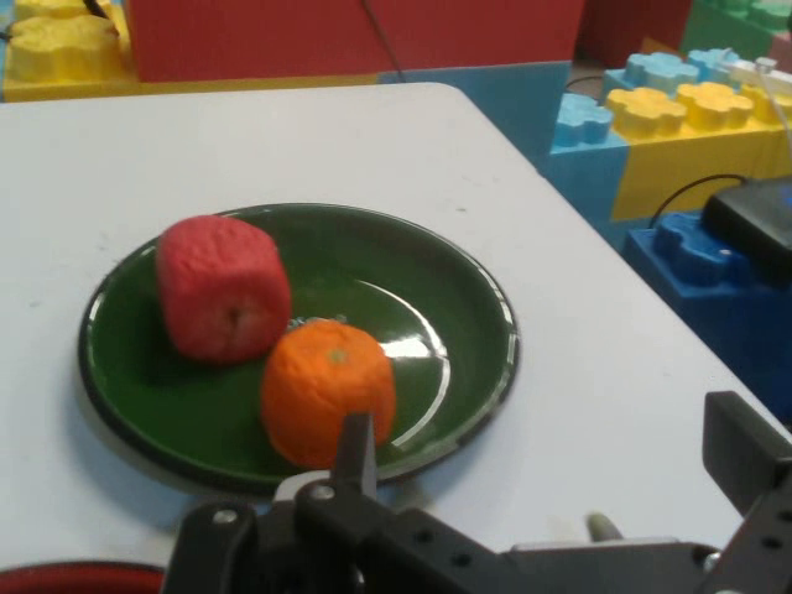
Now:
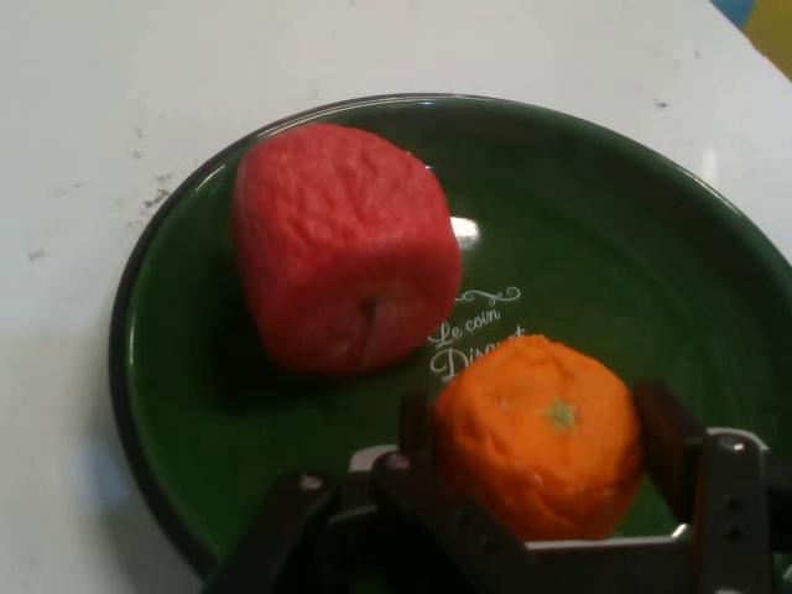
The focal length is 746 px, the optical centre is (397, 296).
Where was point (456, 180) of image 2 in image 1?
[309, 255]
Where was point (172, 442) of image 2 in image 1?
[111, 387]
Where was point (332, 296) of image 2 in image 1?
[207, 304]
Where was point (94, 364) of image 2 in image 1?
[67, 362]
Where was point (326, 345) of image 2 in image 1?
[207, 338]
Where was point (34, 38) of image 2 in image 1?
[35, 182]
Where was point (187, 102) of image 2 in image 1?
[137, 216]
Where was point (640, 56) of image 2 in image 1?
[453, 181]
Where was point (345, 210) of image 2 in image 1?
[214, 255]
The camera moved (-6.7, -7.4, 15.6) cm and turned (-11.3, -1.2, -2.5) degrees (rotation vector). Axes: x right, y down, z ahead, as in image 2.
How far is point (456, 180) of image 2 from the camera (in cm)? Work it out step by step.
Same point in image 1: (309, 255)
Lens distortion: small
Without the rotation = (309, 255) rotated by (11.3, 1.2, 2.5) degrees = (328, 100)
Parallax in x = 328 - 456 = -128 px
Pixels from centre = 328 - 397 = -69 px
Depth = (focal length * move right - pixels from centre * move ahead) / parallax = (746 * (-6.7) - (-69) * 15.6) / (-128) = (-4998.2 - (-1076.4)) / (-128) = -3921.8 / (-128) = 30.6 cm
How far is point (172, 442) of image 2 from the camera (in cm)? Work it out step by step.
Same point in image 1: (111, 387)
Lens distortion: small
Without the rotation = (111, 387) rotated by (11.3, 1.2, 2.5) degrees = (129, 227)
Parallax in y = 227 - 442 = -215 px
Pixels from centre = 227 - 296 = -69 px
Depth = (focal length * move down - pixels from centre * move ahead) / parallax = (746 * (-7.4) - (-69) * 15.6) / (-215) = (-5520.4 - (-1076.4)) / (-215) = -4444 / (-215) = 20.7 cm
